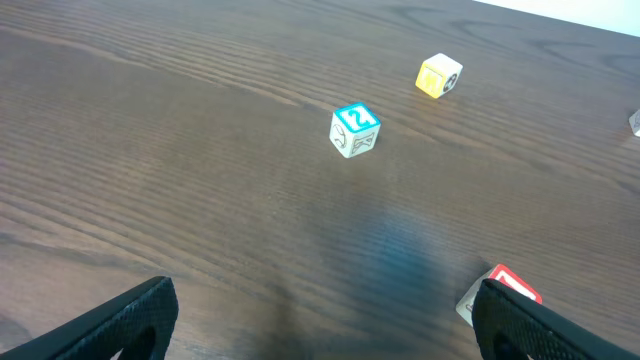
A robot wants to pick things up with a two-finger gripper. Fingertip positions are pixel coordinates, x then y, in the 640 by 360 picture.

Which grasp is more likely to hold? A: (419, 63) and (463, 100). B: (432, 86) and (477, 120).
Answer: A

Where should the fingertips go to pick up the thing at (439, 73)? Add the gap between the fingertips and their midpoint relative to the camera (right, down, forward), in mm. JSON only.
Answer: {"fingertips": [[416, 67], [457, 98]], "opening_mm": 60, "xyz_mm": [122, -105, 347]}

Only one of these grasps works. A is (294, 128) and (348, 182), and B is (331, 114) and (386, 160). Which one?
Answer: B

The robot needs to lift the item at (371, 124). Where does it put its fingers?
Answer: [[331, 113], [382, 164]]

